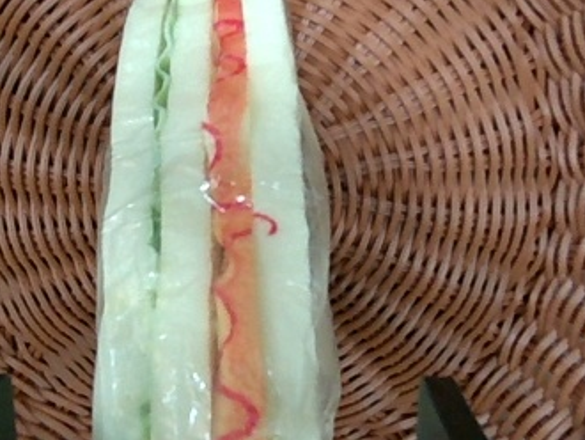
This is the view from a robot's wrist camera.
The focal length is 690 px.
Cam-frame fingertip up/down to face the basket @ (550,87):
up
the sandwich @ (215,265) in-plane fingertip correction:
0.001 m left, 0.031 m up
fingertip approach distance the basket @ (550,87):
0.076 m
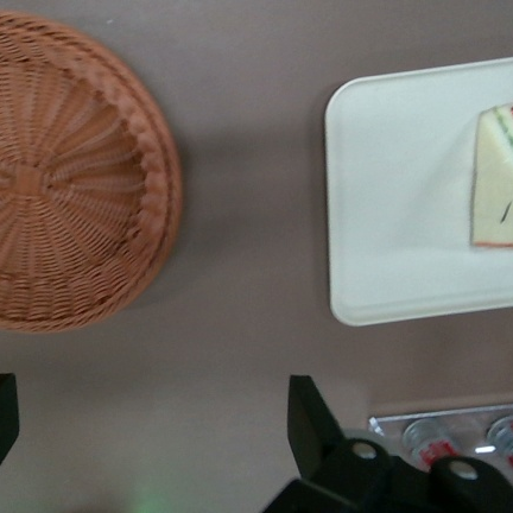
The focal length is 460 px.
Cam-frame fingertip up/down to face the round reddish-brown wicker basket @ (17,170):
up
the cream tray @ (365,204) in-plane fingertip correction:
0.193 m right, 0.030 m up
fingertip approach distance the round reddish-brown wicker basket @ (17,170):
0.299 m
